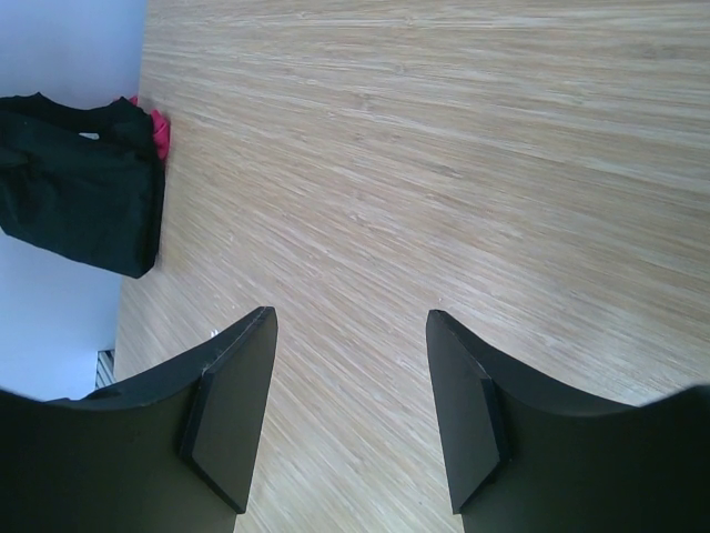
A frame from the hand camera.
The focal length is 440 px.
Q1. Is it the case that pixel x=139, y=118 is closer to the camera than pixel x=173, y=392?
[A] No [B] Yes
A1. A

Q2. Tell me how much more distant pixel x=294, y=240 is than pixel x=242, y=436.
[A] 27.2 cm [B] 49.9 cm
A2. A

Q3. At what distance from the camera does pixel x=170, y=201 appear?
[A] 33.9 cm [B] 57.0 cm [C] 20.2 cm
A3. B

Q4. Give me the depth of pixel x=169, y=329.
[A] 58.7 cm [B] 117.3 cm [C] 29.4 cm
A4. A

